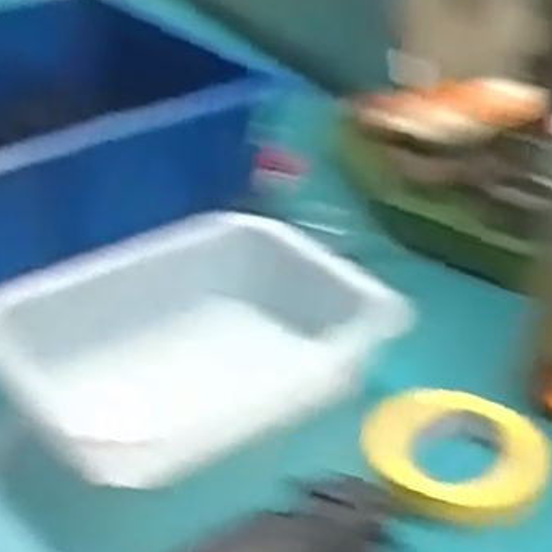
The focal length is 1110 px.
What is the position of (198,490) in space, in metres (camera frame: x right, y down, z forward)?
(-0.043, 0.120, 0.627)

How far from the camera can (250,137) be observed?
1.000m

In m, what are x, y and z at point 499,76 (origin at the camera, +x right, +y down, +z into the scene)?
(0.194, -0.173, 0.959)

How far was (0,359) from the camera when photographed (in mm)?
722

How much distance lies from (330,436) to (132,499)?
0.444 ft

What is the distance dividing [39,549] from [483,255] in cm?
53.8

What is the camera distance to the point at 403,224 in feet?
3.281

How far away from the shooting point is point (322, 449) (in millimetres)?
672

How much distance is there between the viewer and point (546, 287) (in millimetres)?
723

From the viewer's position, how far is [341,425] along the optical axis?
698 mm

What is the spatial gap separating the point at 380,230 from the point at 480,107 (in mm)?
142

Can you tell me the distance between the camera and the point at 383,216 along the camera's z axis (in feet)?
3.281

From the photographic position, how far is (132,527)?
0.596 metres

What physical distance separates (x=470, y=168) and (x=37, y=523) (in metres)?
0.527

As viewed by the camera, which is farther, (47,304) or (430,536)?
(47,304)

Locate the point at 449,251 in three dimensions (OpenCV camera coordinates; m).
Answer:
(0.157, -0.022, 0.999)

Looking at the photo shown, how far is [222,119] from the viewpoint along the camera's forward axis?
0.968m

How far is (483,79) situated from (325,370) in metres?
0.344

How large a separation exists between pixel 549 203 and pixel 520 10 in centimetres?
29.4
